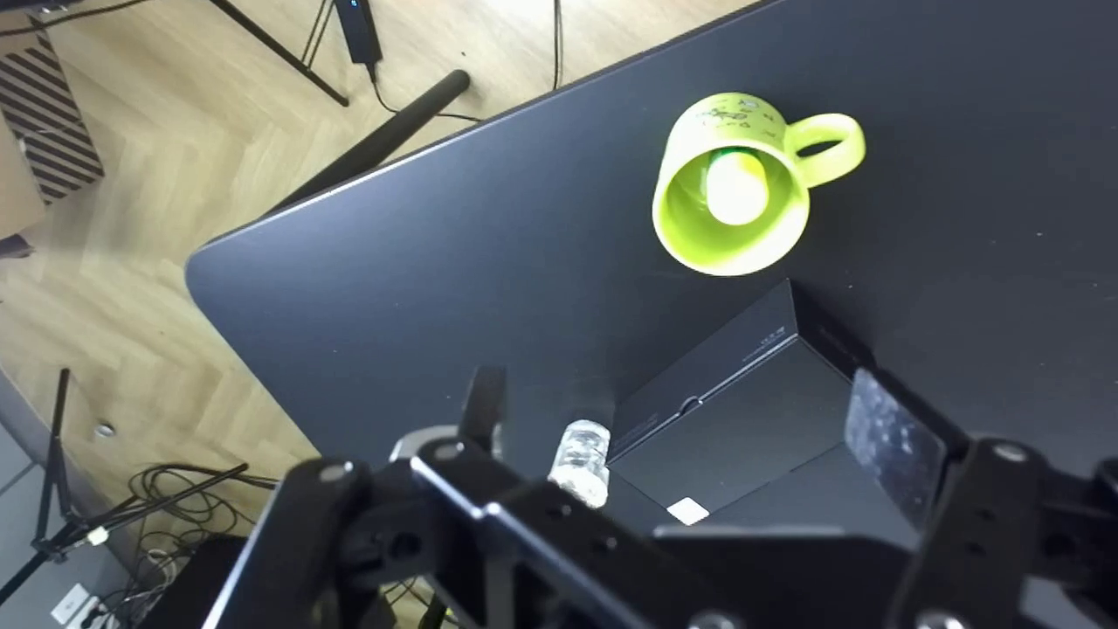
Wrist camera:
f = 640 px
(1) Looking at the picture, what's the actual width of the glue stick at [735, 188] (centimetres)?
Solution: 3.2 cm
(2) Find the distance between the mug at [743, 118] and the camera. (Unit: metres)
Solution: 0.370 m
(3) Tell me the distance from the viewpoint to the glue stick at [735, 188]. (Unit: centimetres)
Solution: 33.5 cm
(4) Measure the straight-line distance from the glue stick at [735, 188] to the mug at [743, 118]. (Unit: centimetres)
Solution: 6.1 cm
